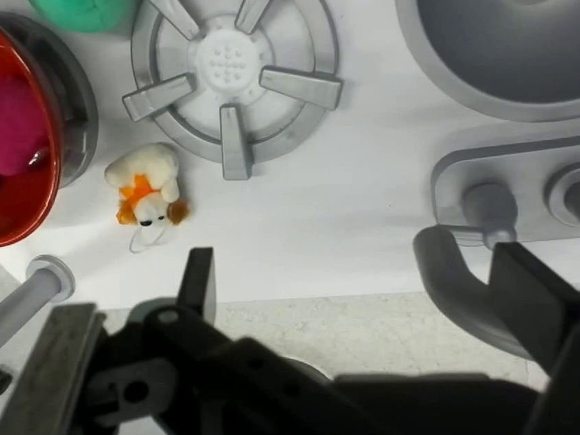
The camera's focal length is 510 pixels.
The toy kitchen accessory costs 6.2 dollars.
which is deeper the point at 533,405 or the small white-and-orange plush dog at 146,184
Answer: small white-and-orange plush dog at 146,184
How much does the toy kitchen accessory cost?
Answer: 6.2 dollars
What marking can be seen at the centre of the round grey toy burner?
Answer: Its pale centre disc has a cluster of small raised dots.
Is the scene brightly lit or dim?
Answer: The scene is brightly lit, with the white countertop looking very pale.
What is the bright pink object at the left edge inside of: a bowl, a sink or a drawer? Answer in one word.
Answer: Bowl
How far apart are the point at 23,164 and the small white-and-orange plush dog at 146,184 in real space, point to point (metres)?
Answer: 0.078
